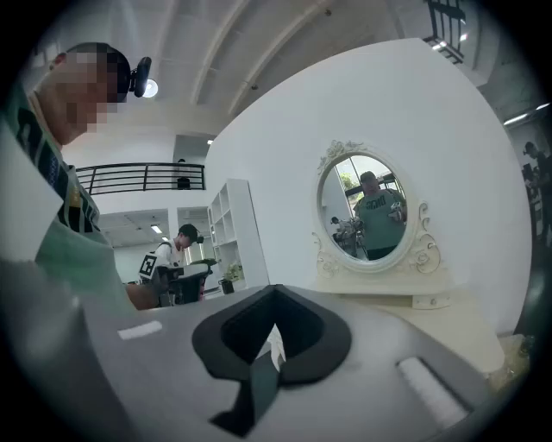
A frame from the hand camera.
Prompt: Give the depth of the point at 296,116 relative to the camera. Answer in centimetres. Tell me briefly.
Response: From where the picture was taken, the point at 296,116 is about 80 centimetres away.

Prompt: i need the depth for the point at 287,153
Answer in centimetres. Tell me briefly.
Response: Along the camera's viewing axis, the point at 287,153 is 90 centimetres out.

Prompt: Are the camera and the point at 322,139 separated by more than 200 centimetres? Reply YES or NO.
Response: NO.

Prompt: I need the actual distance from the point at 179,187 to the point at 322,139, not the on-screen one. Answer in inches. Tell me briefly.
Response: The point at 179,187 and the point at 322,139 sit about 139 inches from each other.

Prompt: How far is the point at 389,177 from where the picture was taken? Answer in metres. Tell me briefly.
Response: Seen from the camera, the point at 389,177 lies at a depth of 0.44 metres.

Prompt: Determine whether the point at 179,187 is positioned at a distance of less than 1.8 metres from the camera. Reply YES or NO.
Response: NO.

